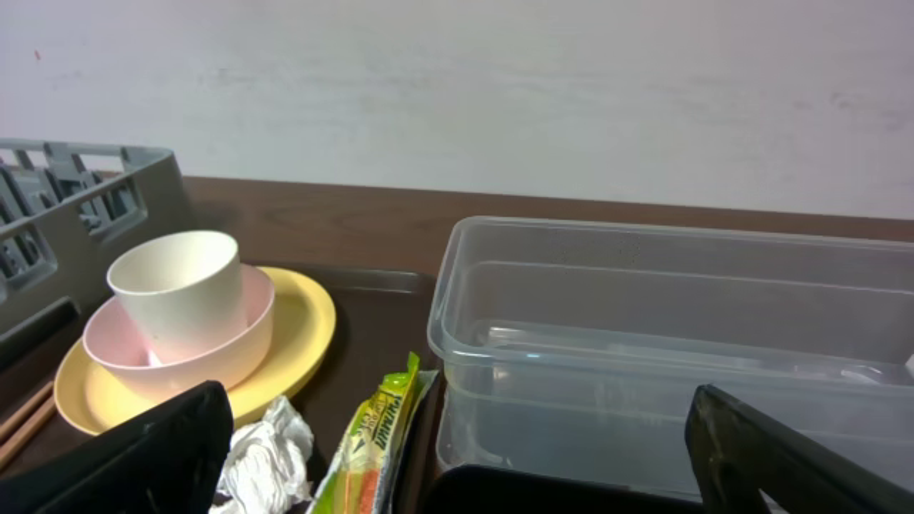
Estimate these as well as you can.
**Hit the cup from its left side, as seen in the image: would it move toward the picture's middle?**
Yes.

**Turning the photo 90 degrees so its left edge becomes the bottom, would the cup be below or above the gripper?**
Below.

**After spinning the image half a turn, is the plate seen at (96, 401) on the left-hand side?**
No.

**Mirror this picture across its vertical midline: is the pink bowl seen at (112, 340) now right or left of centre?**
Right.

